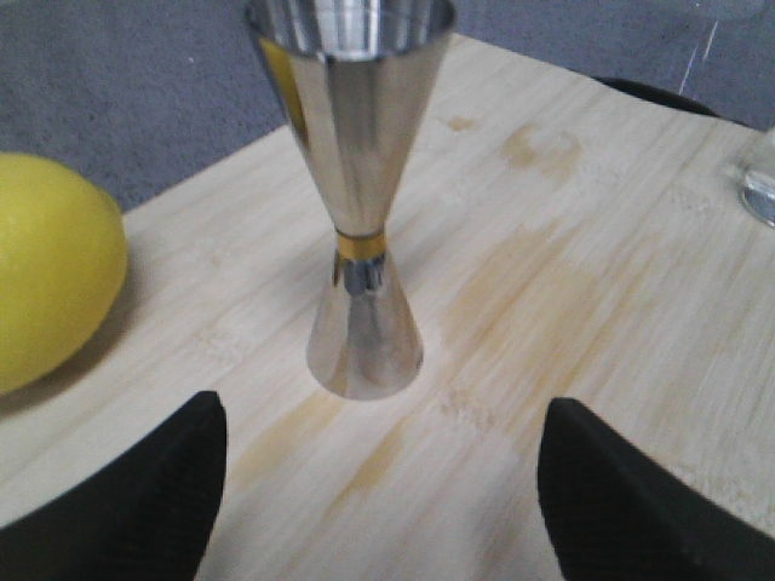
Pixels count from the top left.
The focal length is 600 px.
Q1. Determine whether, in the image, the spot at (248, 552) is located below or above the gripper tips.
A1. below

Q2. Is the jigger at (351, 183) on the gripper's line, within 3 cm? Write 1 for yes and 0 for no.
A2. 0

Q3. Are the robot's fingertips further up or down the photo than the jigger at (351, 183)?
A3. down

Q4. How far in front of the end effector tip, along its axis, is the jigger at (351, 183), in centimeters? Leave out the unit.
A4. 4.6

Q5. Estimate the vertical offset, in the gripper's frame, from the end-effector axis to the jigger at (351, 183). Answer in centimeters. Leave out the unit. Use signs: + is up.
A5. 4.0

